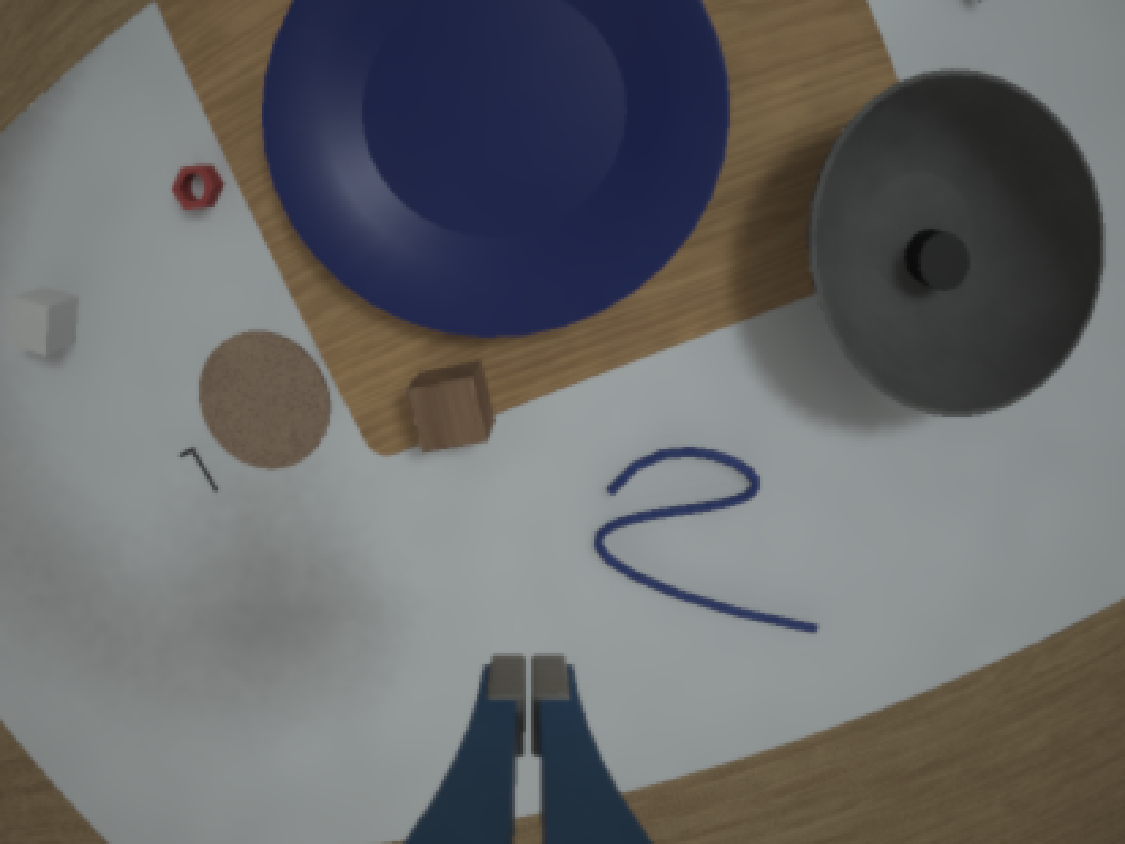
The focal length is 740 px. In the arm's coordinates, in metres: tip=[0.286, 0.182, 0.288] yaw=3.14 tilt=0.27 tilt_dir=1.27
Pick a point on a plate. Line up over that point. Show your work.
Plate: at (497, 110)
Where the gripper would land: (569, 333)
Offset right in the image: about -0.038 m
Offset up in the image: about 0.124 m
Image right, in the arm's axes = (cos(yaw), sin(yaw)) = (cos(3.14), sin(3.14)) = (-1.000, 0.002)
Image up, in the arm's axes = (-sin(yaw), cos(yaw)) = (-0.002, -1.000)
Move = offset right * image right + offset up * image up = -0.038 * (-1.000, 0.002) + 0.124 * (-0.002, -1.000) = (0.038, -0.124) m
Goal = tip + move = (0.286, 0.182) + (0.038, -0.124) = (0.324, 0.058) m
Distance to move = sqrt(0.038^2 + (-0.124)^2) = 0.130 m
Already lined up (within 0.02 m)? 0.130 >= 0.02, so no
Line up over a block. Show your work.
Block: at (450, 407)
Where the gripper would land: (569, 333)
Offset right in the image: about -0.062 m
Offset up in the image: about -0.032 m
Image right, in the arm's axes = (cos(yaw), sin(yaw)) = (cos(3.14), sin(3.14)) = (-1.000, 0.002)
Image up, in the arm's axes = (-sin(yaw), cos(yaw)) = (-0.002, -1.000)
Move = offset right * image right + offset up * image up = -0.062 * (-1.000, 0.002) + (-0.032) * (-0.002, -1.000) = (0.062, 0.032) m
Goal = tip + move = (0.286, 0.182) + (0.062, 0.032) = (0.348, 0.214) m
Distance to move = sqrt(0.062^2 + 0.032^2) = 0.070 m
Already lined up (within 0.02 m)? 0.070 >= 0.02, so no
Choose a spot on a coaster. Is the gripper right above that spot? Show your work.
Coaster: at (265, 398)
Where the gripper would land: (569, 333)
Offset right in the image: about -0.185 m
Offset up in the image: about -0.038 m
Image right, in the arm's axes = (cos(yaw), sin(yaw)) = (cos(3.14), sin(3.14)) = (-1.000, 0.002)
Image up, in the arm's axes = (-sin(yaw), cos(yaw)) = (-0.002, -1.000)
Move = offset right * image right + offset up * image up = -0.185 * (-1.000, 0.002) + (-0.038) * (-0.002, -1.000) = (0.185, 0.038) m
Goal = tip + move = (0.286, 0.182) + (0.185, 0.038) = (0.471, 0.220) m
Distance to move = sqrt(0.185^2 + 0.038^2) = 0.189 m
Lined up (within 0.02 m)? 0.189 >= 0.02, so no
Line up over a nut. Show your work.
Nut: at (186, 191)
Where the gripper would land: (569, 333)
Offset right in the image: about -0.223 m
Offset up in the image: about 0.093 m
Image right, in the arm's axes = (cos(yaw), sin(yaw)) = (cos(3.14), sin(3.14)) = (-1.000, 0.002)
Image up, in the arm's axes = (-sin(yaw), cos(yaw)) = (-0.002, -1.000)
Move = offset right * image right + offset up * image up = -0.223 * (-1.000, 0.002) + 0.093 * (-0.002, -1.000) = (0.223, -0.093) m
Goal = tip + move = (0.286, 0.182) + (0.223, -0.093) = (0.509, 0.089) m
Distance to move = sqrt(0.223^2 + (-0.093)^2) = 0.242 m
Already lined up (within 0.02 m)? 0.242 >= 0.02, so no
